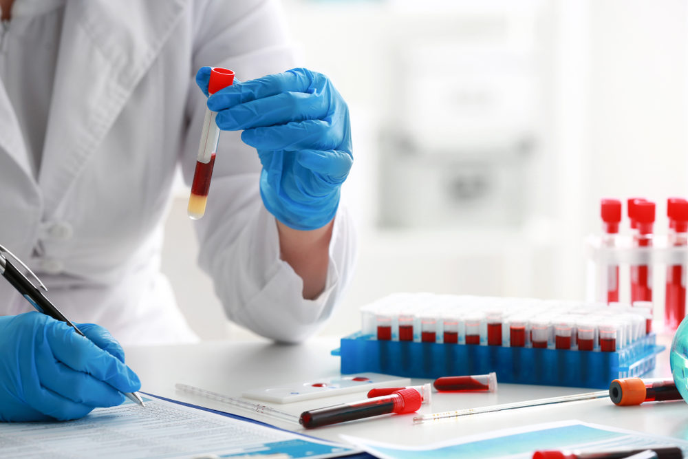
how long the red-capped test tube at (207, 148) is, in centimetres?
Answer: Roughly 10.6 cm
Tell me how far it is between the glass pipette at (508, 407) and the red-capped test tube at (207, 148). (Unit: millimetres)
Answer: Roughly 267 mm
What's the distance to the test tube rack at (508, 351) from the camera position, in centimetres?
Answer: Roughly 87.0 cm
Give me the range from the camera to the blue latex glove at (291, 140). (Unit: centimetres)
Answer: Roughly 85.8 cm
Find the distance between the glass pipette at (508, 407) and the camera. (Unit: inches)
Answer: Roughly 31.5 in
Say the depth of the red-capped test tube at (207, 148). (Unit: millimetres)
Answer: Roughly 837 mm
